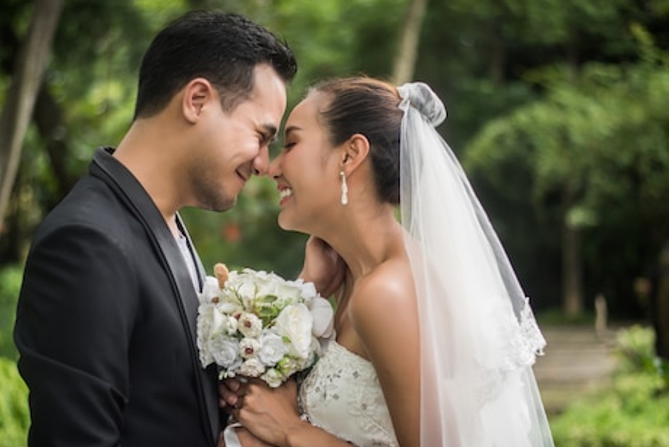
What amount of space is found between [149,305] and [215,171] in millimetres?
400

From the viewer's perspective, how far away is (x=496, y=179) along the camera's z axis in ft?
83.1

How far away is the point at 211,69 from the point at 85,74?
35.8ft

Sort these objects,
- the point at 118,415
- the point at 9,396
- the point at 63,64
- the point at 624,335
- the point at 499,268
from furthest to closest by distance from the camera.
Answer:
the point at 624,335 → the point at 63,64 → the point at 9,396 → the point at 499,268 → the point at 118,415

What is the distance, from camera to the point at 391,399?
272 centimetres

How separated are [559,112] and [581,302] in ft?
29.9

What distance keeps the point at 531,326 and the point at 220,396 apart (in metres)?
0.96

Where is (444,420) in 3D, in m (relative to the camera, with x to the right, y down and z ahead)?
(0.29, 0.51, 2.72)

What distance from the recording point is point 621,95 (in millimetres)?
18213

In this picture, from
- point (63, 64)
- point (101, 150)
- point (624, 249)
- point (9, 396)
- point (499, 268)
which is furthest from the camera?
point (624, 249)

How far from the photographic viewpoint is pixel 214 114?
101 inches

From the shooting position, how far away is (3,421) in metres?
5.97

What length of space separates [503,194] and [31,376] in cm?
2466

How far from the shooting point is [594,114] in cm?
1843

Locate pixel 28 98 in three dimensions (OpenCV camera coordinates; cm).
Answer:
(-224, -92, 763)

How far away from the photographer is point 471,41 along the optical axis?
26.6 metres

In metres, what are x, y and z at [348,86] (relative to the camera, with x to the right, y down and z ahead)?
(0.04, -0.39, 2.98)

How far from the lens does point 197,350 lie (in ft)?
8.34

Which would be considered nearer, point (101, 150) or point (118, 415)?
point (118, 415)

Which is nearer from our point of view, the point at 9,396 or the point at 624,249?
the point at 9,396

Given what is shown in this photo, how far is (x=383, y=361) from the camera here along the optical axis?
8.93 ft

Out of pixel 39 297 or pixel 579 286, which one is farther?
pixel 579 286

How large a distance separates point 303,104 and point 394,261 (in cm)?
53
